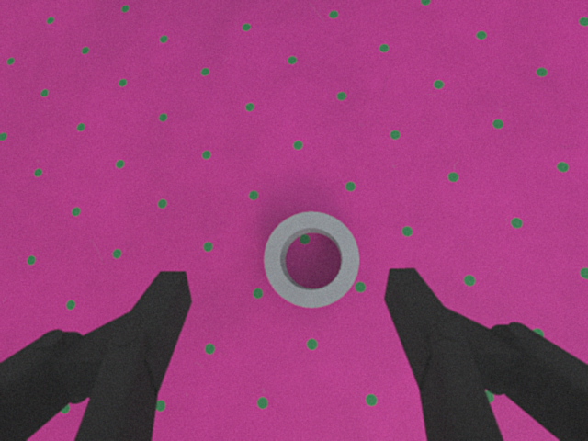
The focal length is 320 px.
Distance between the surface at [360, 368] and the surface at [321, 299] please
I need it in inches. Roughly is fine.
2 inches
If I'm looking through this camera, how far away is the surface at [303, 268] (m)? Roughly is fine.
0.19 meters
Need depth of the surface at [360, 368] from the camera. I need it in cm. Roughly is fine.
17 centimeters
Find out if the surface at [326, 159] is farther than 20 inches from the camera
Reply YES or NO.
NO
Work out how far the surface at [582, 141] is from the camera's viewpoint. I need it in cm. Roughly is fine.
18 centimeters
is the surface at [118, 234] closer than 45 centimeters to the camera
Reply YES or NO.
YES
